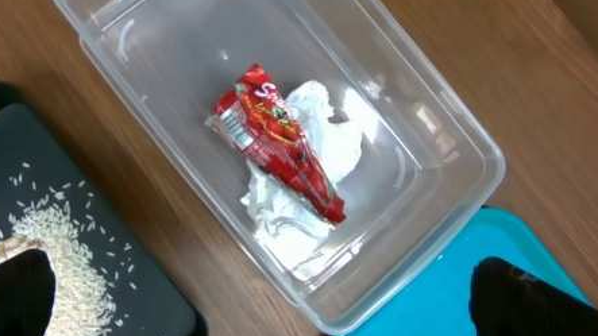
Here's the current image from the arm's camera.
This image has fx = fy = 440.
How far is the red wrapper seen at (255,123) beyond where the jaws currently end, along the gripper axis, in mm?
231 millimetres along the approach axis.
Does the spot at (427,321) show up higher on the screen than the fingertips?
No.
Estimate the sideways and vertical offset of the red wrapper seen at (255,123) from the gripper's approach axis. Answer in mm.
Move the gripper 7 millimetres to the left and 78 millimetres down.
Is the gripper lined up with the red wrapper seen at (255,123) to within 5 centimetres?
no
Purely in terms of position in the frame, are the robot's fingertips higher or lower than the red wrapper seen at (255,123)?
In the frame, the robot's fingertips appear lower than the red wrapper seen at (255,123).
